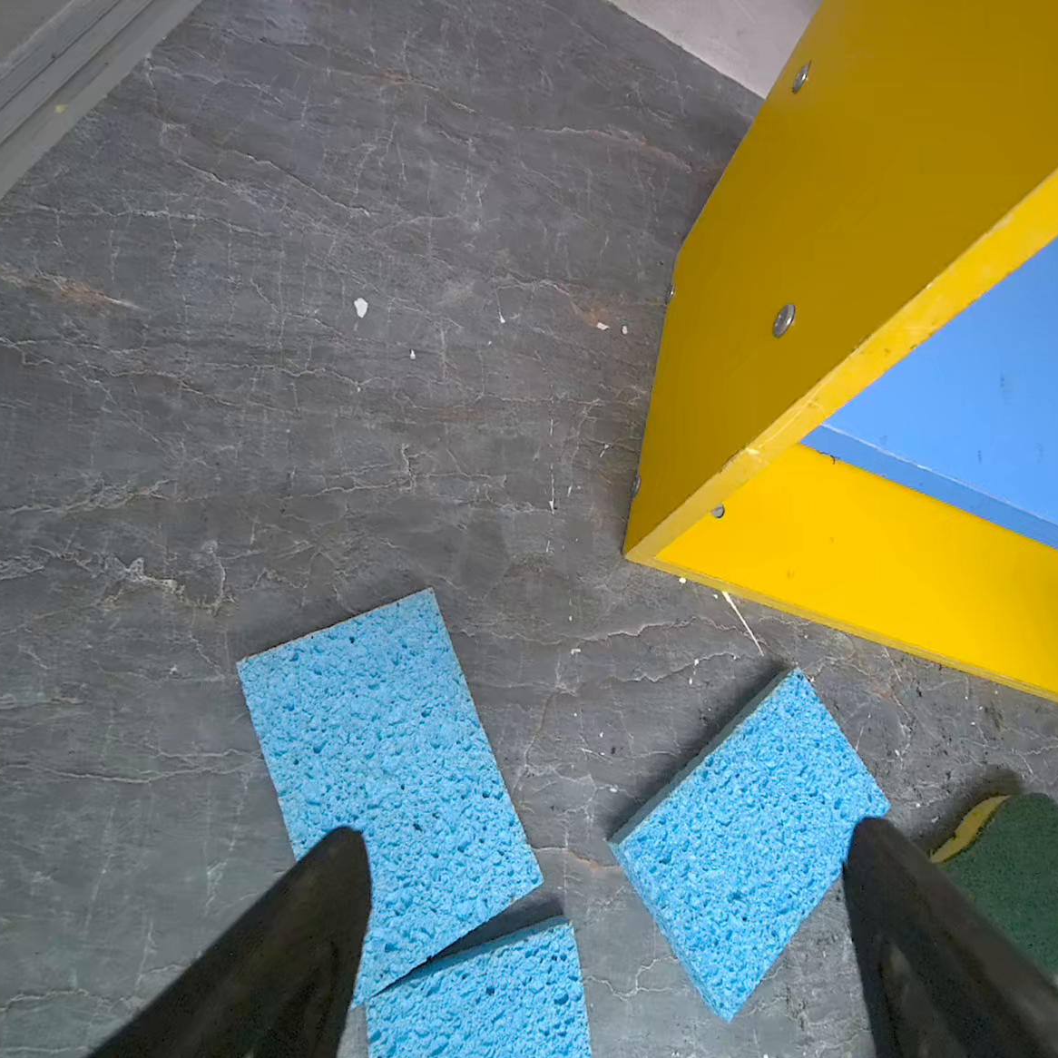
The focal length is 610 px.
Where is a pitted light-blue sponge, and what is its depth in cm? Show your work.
Location: (730, 852)
Endpoints: (664, 934), (853, 751)
Span in the image = √((853 − 664)² + (934 − 751)²) = 263 px
True span ≈ 12.0 cm
Distance = focal length × true span / span in the image = 610 × 12.0 / 263 = 27.8 cm
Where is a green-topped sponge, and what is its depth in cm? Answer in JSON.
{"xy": [1014, 864], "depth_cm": 30.1}
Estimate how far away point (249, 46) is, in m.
0.339
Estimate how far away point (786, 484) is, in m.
0.346
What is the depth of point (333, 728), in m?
0.230
